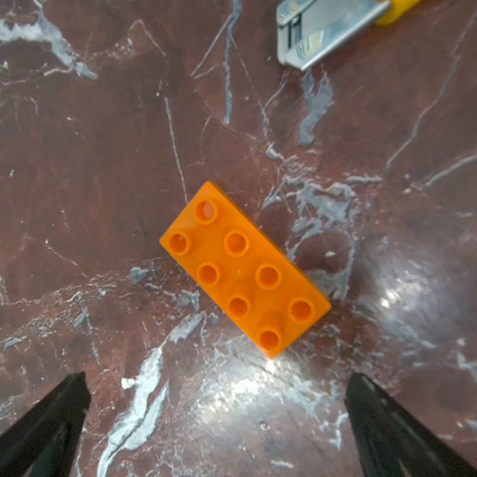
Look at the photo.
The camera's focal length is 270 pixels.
The image puts the yellow utility knife at a depth of 3.3 inches.
The image puts the orange oblong brick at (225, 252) at a depth of 4.0 inches.
For the arm to point straight at the orange oblong brick, its up/down shift in the gripper's own frame is 1.4 inches up.
Getting the TCP in line with the yellow utility knife takes 1.2 inches to the right and 4.1 inches up.
